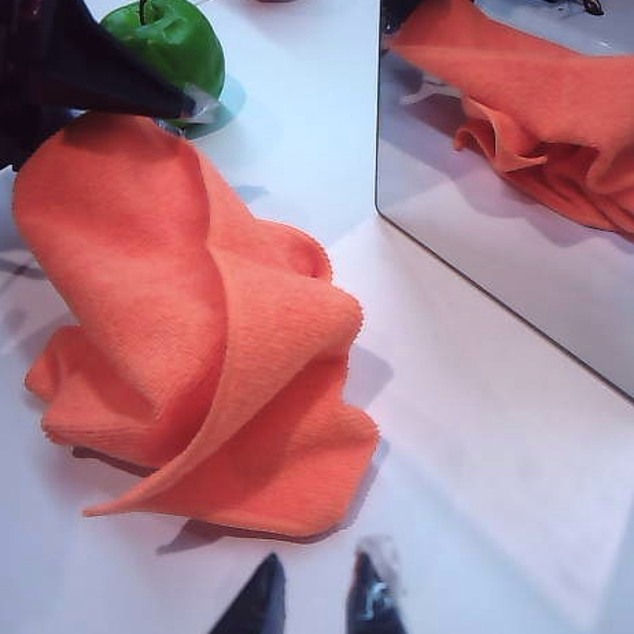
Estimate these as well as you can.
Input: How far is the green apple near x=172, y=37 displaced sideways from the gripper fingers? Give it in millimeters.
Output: Left: 124 millimeters
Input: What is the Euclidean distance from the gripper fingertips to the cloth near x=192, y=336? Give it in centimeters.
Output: 16.5 centimeters
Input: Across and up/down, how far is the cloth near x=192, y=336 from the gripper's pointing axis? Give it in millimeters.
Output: Left: 67 millimeters, down: 51 millimeters
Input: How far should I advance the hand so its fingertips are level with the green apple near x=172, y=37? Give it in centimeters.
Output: 34.7 centimeters
